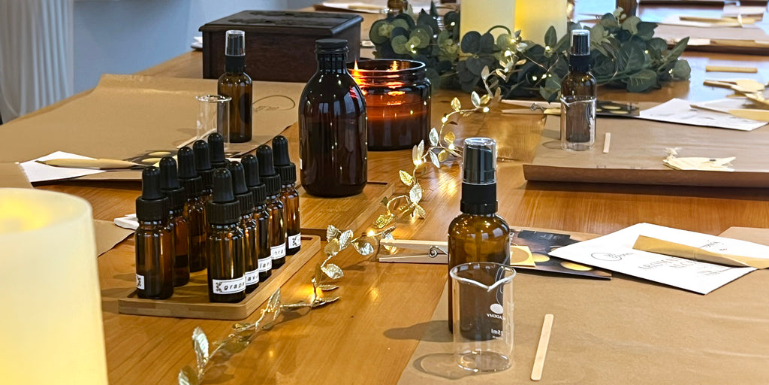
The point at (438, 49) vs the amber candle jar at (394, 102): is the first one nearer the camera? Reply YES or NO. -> NO
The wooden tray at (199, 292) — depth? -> approximately 37.3 inches
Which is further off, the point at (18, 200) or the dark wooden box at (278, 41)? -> the dark wooden box at (278, 41)
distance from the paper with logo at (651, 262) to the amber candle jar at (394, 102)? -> approximately 16.8 inches
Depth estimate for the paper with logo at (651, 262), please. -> approximately 39.9 inches
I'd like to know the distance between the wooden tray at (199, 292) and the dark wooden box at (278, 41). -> approximately 33.5 inches
